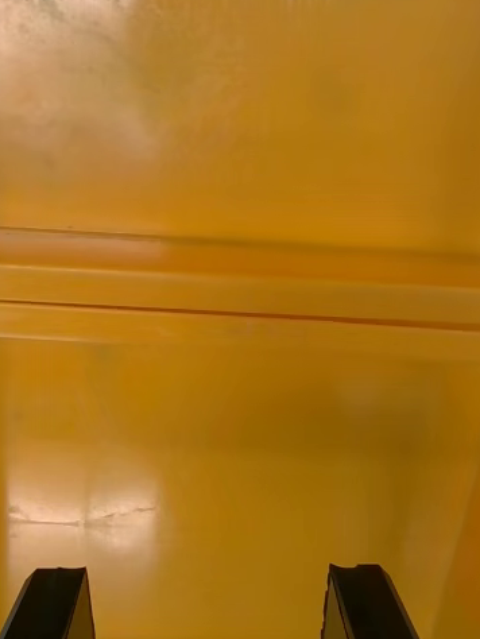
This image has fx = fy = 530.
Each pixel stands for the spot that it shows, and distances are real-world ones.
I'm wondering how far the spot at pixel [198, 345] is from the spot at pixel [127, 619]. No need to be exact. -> 220 mm
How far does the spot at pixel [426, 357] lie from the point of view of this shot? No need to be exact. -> 227 mm
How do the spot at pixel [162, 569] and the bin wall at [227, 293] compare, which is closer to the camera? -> the bin wall at [227, 293]
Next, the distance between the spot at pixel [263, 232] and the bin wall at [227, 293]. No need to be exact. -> 68 mm
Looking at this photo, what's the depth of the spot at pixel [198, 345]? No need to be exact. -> 219 mm
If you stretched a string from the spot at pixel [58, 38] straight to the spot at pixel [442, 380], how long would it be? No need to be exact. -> 262 mm
